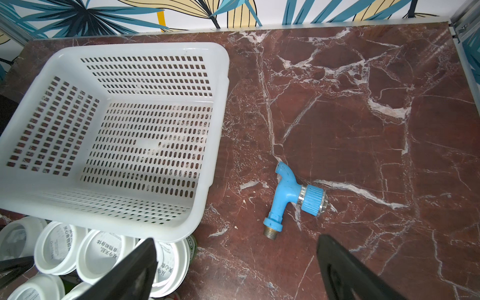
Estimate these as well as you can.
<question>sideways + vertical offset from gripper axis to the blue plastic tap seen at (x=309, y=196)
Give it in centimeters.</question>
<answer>Shift 10.2 centimetres to the right and 7.6 centimetres down.</answer>
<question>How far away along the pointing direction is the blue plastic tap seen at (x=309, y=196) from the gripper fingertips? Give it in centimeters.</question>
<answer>12.3 centimetres forward.</answer>
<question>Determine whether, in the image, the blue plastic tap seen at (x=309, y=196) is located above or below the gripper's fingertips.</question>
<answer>The blue plastic tap seen at (x=309, y=196) appears above the gripper's fingertips in the image.</answer>
